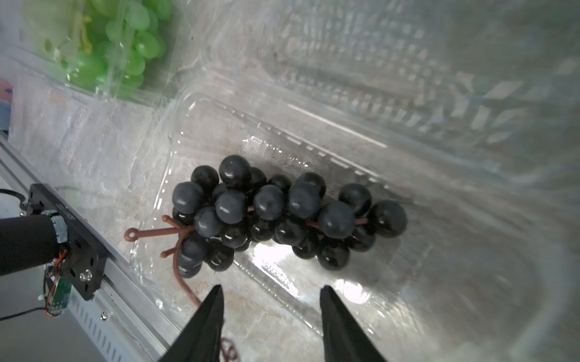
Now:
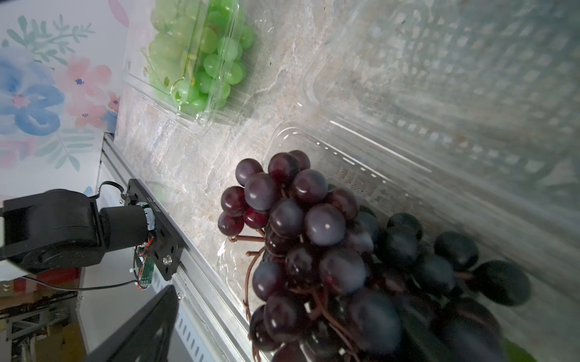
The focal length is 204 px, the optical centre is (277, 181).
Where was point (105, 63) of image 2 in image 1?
out of view
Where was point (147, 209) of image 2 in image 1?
[56, 218]
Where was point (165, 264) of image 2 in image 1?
[83, 280]
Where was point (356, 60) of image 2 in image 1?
[277, 33]
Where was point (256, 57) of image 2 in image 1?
[176, 31]
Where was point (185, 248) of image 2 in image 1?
[109, 258]
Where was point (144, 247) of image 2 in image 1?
[54, 264]
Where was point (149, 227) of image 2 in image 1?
[60, 239]
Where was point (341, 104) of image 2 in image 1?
[267, 78]
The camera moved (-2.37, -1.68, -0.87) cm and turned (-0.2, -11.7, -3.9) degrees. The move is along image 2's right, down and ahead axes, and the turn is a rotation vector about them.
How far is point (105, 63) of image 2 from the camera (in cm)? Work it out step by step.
In image 1: out of view, so can't triangulate
Depth by eye ≈ 46.3 cm
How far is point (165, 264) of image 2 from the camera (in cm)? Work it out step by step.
In image 1: (83, 280)
Lens distortion: small
Corrected for the turn = (83, 280) rotated by (0.2, 11.7, 3.9) degrees = (145, 254)
Disparity in x = 145 − 165 = -20 px
Pixels from centre = 145 − 277 = -132 px
Depth = (focal length × move right − pixels from centre × move ahead) ÷ disparity = (204 × (-2.37) − (-132) × (-0.87)) ÷ (-20) = (-483.48 − 114.84) ÷ (-20) = -598.32 ÷ (-20) = 29.9 cm
